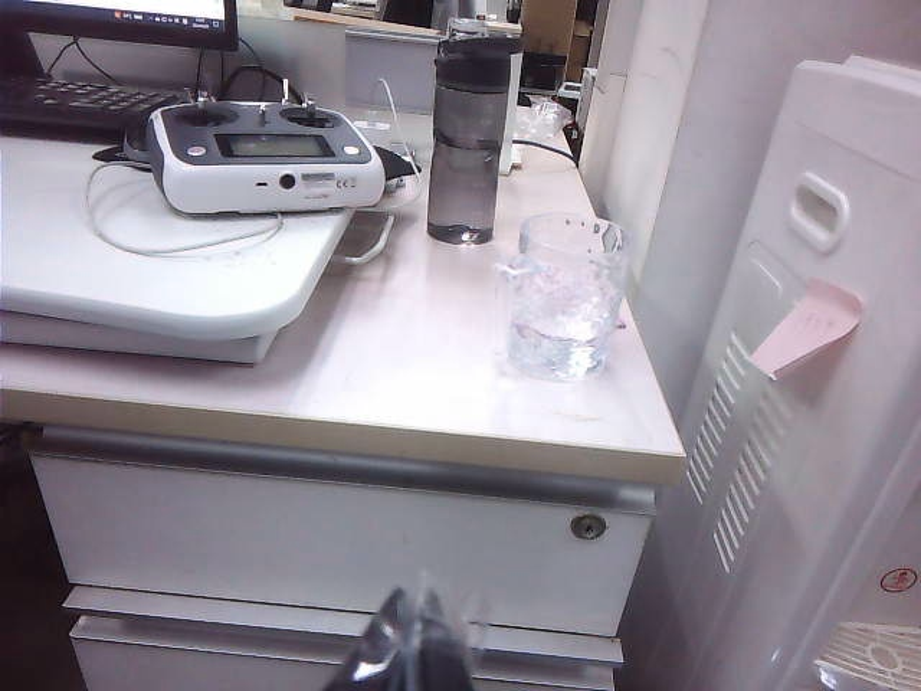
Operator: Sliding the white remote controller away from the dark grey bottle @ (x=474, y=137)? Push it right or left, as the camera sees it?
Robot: left
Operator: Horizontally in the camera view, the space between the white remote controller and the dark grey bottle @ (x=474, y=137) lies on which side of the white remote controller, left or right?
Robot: right
